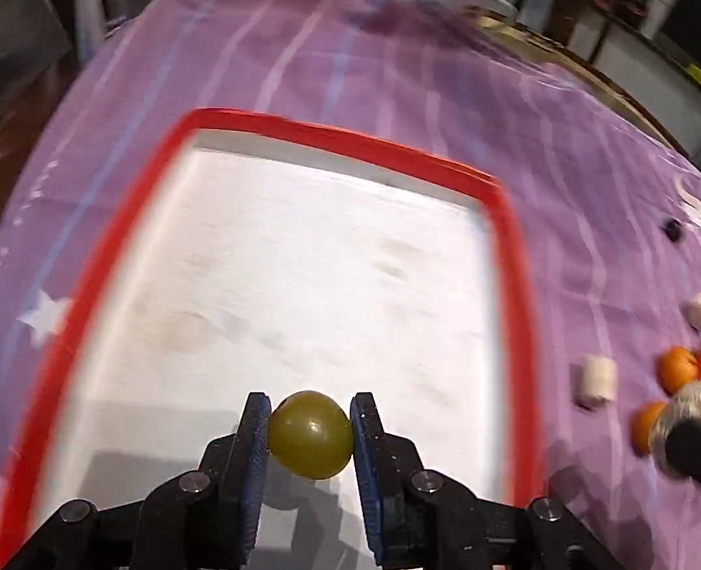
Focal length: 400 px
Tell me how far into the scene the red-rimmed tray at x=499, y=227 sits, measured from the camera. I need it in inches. 9.1
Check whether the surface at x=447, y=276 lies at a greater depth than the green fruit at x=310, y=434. yes
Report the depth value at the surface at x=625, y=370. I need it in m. 0.221
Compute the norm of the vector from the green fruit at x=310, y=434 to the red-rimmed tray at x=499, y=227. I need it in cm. 17.9
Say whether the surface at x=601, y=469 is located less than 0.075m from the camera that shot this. no
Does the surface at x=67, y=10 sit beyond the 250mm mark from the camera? yes
